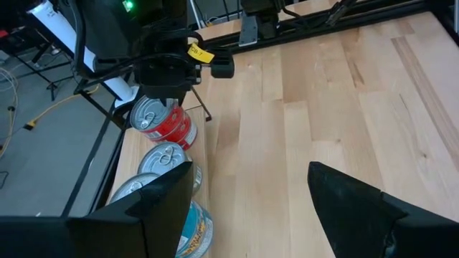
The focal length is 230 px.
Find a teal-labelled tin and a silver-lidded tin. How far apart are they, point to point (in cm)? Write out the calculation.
Teal-labelled tin: pixel (195, 243), depth: about 30.3 cm
Silver-lidded tin: pixel (139, 180), depth: about 28.0 cm
Difference across the image: about 10.8 cm
Depth difference = 30.3 - 28.0 = 2.3 cm
Total distance = sqrt(difference across the image^2 + depth difference^2) = sqrt(10.8^2 + 2.3^2) = 11.0 cm
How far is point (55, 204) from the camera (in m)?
1.705
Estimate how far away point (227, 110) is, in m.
0.527
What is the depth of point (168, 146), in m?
0.378
